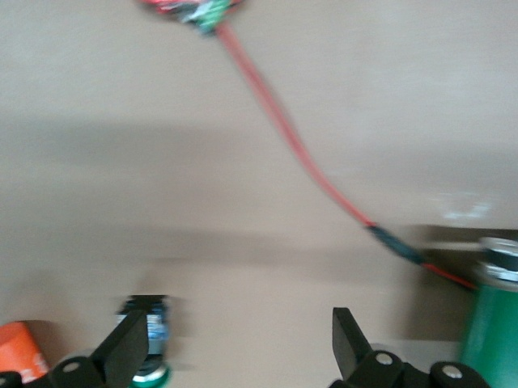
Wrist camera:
(1) L/R offset to the orange cylinder seen at (20, 355) from the tips (millimeters)? Roughly is fine.
Solution: left 189
(2) Distance the end effector must still advance to come level with the orange cylinder seen at (20, 355) (millimeters)? Roughly is fine. Number only.
Solution: 87
